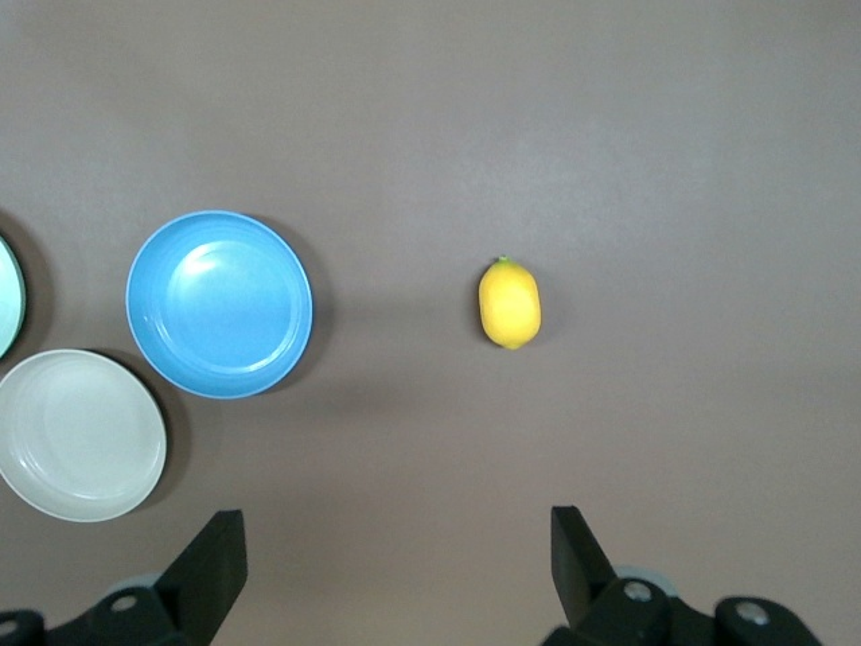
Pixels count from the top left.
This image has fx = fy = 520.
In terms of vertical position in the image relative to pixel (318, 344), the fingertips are further down.
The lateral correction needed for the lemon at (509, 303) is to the right.
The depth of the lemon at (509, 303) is 496 millimeters.
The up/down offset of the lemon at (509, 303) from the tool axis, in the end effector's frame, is 41 millimeters up.
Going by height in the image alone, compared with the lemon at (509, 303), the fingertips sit lower.
